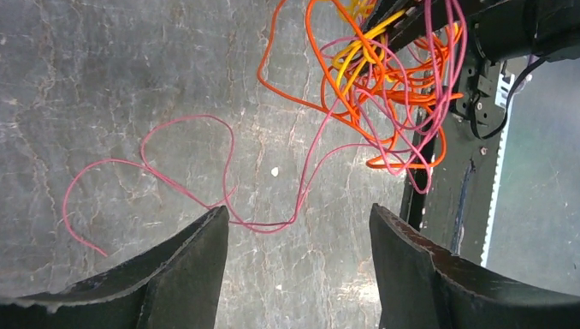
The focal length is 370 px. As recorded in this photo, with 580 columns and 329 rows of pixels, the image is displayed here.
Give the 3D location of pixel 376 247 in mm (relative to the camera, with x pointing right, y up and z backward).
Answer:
(32, -30, -134)

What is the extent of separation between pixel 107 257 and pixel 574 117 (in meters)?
0.65

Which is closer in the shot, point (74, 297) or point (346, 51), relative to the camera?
point (74, 297)

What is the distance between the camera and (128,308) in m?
0.07

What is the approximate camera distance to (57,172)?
9.31 inches

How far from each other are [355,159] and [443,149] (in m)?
0.12

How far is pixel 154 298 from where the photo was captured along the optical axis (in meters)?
0.07

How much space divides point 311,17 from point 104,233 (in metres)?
0.24

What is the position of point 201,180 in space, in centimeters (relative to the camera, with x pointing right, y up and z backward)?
(-6.6, -1.2, -28.0)

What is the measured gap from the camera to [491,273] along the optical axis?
8.3 centimetres

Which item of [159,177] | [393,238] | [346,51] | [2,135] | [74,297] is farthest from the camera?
[159,177]

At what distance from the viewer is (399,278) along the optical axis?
103mm

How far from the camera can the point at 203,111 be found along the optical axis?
279 millimetres

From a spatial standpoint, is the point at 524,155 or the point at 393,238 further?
the point at 524,155

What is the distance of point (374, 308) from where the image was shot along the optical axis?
36.7cm

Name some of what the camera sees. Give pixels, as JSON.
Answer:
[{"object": "loose pink strand", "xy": [192, 186]}]

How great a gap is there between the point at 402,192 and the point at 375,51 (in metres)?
0.24

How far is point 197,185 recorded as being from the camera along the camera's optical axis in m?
0.28
